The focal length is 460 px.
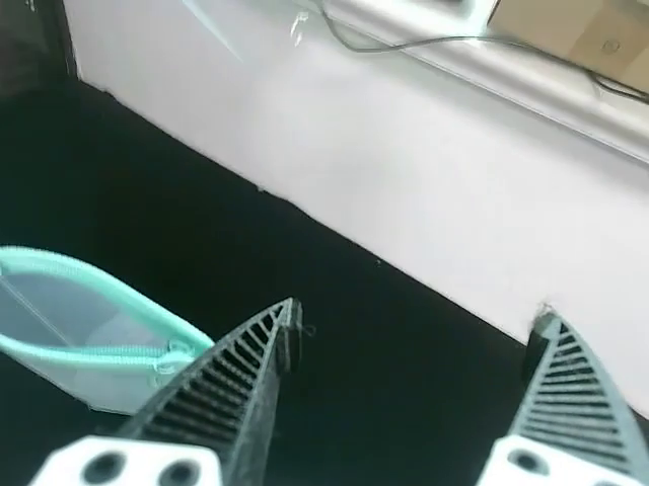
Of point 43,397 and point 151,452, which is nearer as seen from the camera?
point 151,452

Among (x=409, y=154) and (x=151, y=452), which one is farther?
(x=409, y=154)

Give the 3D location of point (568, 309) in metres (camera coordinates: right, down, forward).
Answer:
(0.227, 0.065, 0.451)

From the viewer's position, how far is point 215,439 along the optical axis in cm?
8.4

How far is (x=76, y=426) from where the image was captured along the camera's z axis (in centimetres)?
36.5

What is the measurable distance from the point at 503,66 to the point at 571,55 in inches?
1.68

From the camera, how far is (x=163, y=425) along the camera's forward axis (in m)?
0.09

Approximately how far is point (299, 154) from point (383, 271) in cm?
17.0

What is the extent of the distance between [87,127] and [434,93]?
1.629 feet

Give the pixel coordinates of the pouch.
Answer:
(82, 324)

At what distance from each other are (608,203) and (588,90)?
0.10 meters

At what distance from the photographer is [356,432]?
404 millimetres

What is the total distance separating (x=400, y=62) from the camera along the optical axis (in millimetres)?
378

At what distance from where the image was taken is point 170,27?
526 millimetres

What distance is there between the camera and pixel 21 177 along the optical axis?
0.55 metres

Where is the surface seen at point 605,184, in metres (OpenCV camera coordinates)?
(0.207, -0.045, 0.353)

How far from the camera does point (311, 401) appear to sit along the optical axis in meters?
0.42
